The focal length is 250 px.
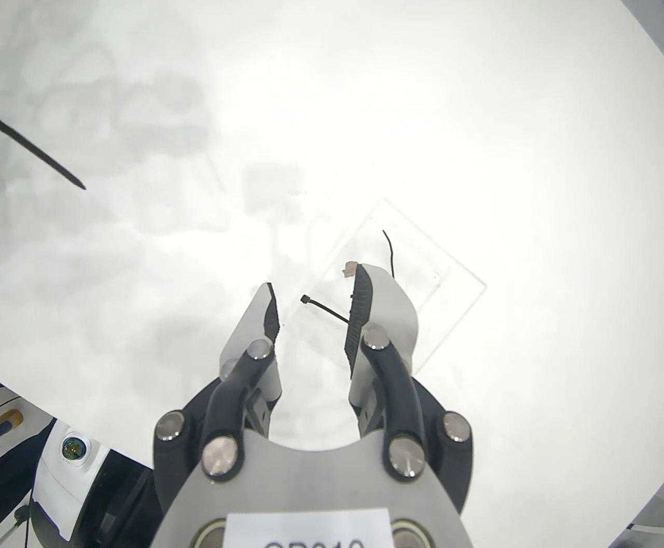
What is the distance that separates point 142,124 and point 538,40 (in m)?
0.324

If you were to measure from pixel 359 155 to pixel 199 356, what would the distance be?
0.200 m

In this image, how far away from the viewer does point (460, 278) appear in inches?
8.29

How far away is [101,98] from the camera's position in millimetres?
173

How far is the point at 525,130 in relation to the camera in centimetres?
19.9

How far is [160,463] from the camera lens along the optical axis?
0.063 m

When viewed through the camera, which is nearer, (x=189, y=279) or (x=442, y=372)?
(x=189, y=279)

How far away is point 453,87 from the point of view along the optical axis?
19.1cm

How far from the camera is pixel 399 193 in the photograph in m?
0.199

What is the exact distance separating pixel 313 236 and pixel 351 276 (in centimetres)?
4.4

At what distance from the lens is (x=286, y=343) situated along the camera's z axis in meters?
0.205

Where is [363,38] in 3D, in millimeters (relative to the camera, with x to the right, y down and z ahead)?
(31, -172, 182)

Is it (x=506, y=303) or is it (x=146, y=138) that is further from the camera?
(x=506, y=303)

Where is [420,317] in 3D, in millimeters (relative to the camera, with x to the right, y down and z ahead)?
(82, 42, 212)

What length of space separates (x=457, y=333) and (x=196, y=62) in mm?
295

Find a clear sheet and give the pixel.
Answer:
[438,307]

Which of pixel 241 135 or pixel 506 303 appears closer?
pixel 241 135

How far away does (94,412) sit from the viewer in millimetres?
193
